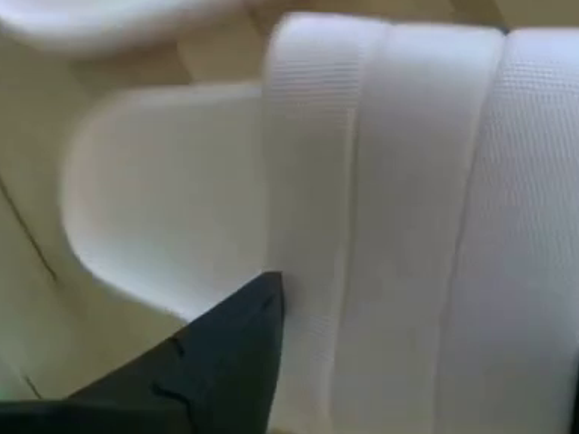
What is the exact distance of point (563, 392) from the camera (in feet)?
0.246

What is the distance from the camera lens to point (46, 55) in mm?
215

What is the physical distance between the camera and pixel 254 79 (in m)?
0.210

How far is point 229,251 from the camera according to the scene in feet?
0.712

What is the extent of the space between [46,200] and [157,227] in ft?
0.156

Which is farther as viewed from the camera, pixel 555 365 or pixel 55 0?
pixel 55 0

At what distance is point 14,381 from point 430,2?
0.800ft

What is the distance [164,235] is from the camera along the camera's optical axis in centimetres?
22.0

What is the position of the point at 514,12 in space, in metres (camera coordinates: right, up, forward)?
(0.097, 0.088, 0.199)

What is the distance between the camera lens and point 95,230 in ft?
0.730

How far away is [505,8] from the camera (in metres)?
0.200

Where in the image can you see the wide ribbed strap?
(457,227)

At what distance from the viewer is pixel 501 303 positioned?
0.258 ft

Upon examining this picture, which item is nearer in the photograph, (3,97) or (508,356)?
(508,356)

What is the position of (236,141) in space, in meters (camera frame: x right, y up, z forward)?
(-0.022, 0.032, 0.212)

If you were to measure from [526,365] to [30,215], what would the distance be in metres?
0.209

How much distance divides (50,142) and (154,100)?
0.047 meters

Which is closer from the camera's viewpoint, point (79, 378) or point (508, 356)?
point (508, 356)
